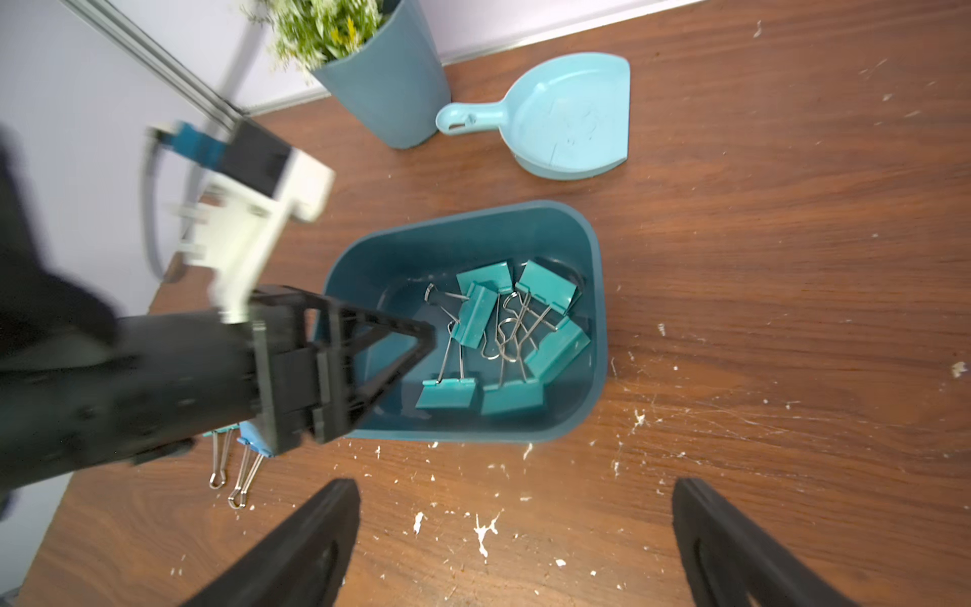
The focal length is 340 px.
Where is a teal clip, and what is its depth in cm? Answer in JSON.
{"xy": [493, 276], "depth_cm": 31.6}
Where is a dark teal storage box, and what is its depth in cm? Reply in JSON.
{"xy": [382, 272], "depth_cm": 34.8}
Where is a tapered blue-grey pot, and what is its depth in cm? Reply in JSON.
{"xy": [389, 83], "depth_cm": 35.5}
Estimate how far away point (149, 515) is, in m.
0.384
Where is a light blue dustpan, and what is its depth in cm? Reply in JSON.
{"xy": [561, 119], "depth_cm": 37.3}
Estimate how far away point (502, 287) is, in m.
0.316
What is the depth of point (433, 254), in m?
0.327
